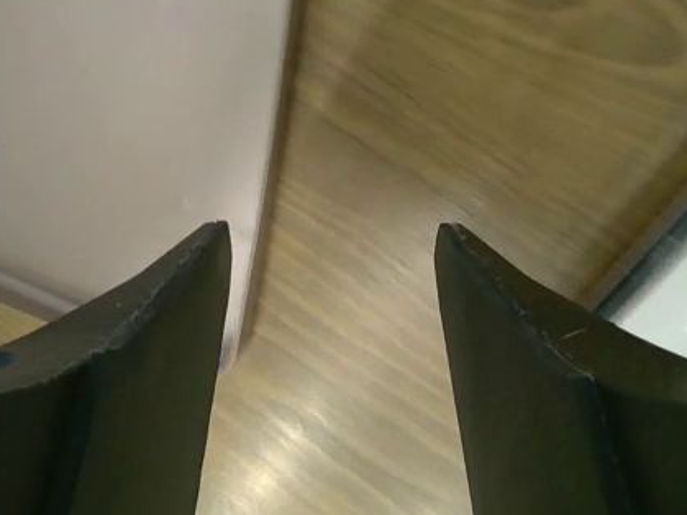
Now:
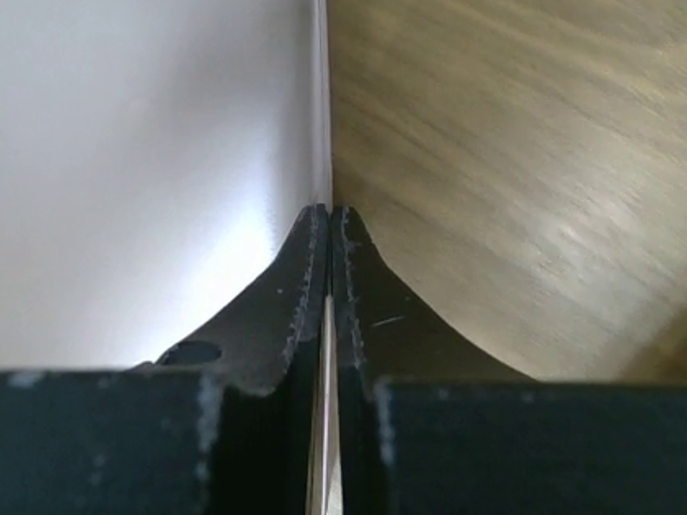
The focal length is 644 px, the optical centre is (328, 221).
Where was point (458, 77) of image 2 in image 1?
[397, 39]
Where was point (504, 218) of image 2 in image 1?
[434, 152]
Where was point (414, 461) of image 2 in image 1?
on the gripper
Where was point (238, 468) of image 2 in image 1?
on the gripper
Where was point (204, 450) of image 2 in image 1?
on the gripper
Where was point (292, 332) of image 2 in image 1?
on the gripper
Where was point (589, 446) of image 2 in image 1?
on the gripper
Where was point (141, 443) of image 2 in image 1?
on the gripper
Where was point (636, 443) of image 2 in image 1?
on the gripper
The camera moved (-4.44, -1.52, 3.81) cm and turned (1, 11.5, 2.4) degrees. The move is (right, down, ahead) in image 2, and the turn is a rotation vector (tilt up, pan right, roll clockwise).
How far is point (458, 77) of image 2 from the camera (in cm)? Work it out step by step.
In image 1: (397, 39)
Lens distortion: small
With the camera's turn undone = (397, 39) rotated by (-1, -11.5, -2.4) degrees = (260, 51)
Parallax in x = 260 − 458 = -198 px
Pixels from centre = 260 − 328 = -68 px
Depth = (focal length × move right − pixels from centre × move ahead) ÷ parallax = (644 × (-4.44) − (-68) × 3.81) ÷ (-198) = (-2859.36 − (-259.08)) ÷ (-198) = -2600.28 ÷ (-198) = 13.1 cm
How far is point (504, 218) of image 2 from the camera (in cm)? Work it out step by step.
In image 1: (434, 152)
Lens distortion: small
With the camera's turn undone = (434, 152) rotated by (-1, -11.5, -2.4) degrees = (301, 163)
Parallax in x = 301 − 504 = -203 px
Pixels from centre = 301 − 328 = -27 px
Depth = (focal length × move right − pixels from centre × move ahead) ÷ parallax = (644 × (-4.44) − (-27) × 3.81) ÷ (-203) = (-2859.36 − (-102.87)) ÷ (-203) = -2756.49 ÷ (-203) = 13.6 cm
